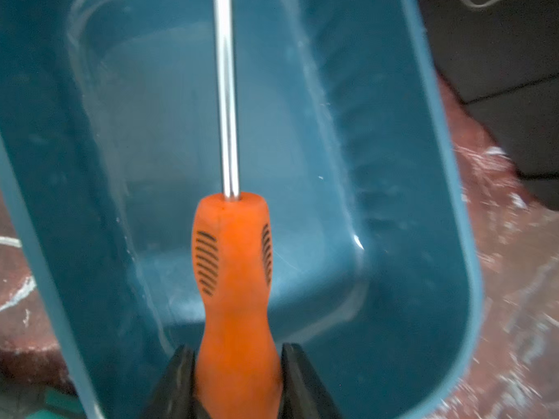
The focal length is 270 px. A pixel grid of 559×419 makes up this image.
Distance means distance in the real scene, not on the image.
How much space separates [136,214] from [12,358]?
9.8 centimetres

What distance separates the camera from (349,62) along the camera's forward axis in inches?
6.48

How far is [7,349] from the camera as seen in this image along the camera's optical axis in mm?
129

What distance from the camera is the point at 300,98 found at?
0.557 ft

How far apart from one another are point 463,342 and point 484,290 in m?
0.107

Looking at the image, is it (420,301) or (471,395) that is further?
(471,395)

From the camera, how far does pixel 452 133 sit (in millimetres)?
216

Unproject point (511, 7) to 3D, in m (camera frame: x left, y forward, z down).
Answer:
(-0.116, 0.158, -0.097)

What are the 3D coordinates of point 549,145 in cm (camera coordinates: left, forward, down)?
(-16.9, 20.4, -3.9)

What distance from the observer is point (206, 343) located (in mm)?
76

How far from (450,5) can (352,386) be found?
0.212m

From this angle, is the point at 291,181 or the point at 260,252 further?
the point at 291,181

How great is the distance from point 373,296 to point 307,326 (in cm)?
4.7

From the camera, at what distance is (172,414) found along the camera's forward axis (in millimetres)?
62

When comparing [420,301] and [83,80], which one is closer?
[83,80]

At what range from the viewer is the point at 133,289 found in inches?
5.74

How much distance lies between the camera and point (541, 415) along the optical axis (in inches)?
10.10

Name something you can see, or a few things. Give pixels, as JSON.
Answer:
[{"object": "screwdriver", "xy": [234, 261]}, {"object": "storage box", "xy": [15, 125]}]
